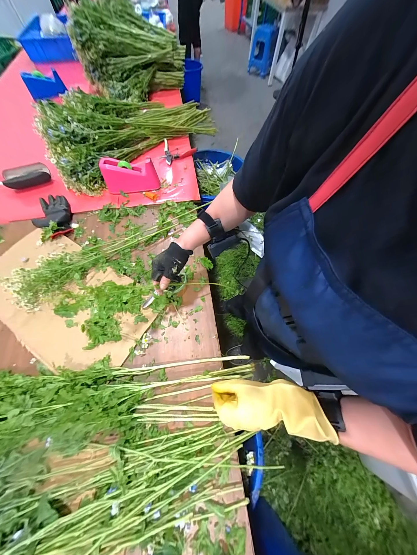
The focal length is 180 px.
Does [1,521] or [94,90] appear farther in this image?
[94,90]

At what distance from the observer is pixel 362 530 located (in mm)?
793

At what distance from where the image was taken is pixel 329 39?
15.4cm

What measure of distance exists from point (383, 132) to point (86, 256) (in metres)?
0.690

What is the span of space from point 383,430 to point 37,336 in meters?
0.760

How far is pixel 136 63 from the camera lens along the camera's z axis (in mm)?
1124

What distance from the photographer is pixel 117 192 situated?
0.736 meters

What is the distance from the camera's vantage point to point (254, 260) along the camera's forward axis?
152.7 cm

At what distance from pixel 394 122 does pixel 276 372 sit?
127.4 cm

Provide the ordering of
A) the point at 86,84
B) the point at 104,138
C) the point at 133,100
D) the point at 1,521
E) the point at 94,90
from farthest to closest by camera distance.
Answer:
the point at 86,84 > the point at 94,90 > the point at 133,100 > the point at 104,138 > the point at 1,521

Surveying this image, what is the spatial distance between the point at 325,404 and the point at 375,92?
40.0cm

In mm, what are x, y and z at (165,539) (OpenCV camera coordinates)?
(-81, 491, 337)

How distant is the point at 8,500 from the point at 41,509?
0.237ft

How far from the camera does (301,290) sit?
0.208 metres

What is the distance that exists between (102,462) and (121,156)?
105.7 centimetres

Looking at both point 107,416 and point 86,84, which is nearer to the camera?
point 107,416

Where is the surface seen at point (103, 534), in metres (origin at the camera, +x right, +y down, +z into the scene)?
(-0.189, 0.460, 0.323)

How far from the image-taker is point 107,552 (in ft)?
1.070

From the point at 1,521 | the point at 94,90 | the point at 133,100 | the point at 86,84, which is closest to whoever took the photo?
the point at 1,521

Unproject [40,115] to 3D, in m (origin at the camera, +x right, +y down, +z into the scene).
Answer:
(-0.650, -0.628, 0.699)

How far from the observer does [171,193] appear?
76.0cm

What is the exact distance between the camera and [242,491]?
1.232 ft
